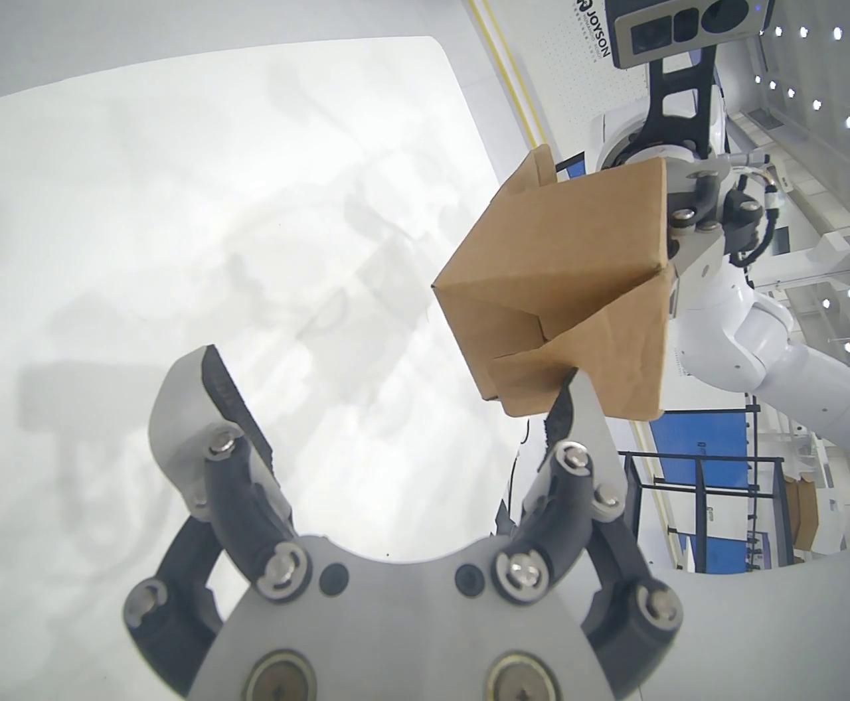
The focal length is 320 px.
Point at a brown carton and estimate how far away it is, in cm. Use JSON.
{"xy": [562, 276], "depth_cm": 10.1}
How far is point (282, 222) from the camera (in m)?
0.257
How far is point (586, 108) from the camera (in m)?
2.213
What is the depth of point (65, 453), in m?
0.152
